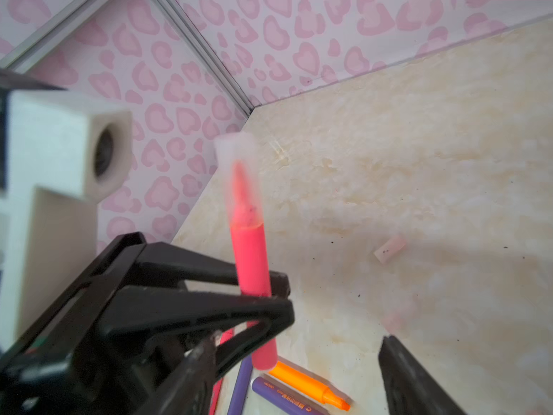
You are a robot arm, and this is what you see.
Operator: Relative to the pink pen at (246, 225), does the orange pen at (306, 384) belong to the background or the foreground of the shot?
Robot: The background
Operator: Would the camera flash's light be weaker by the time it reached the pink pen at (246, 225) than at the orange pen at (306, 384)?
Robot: No
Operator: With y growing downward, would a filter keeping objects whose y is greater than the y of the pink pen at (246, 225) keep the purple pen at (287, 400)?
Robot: Yes
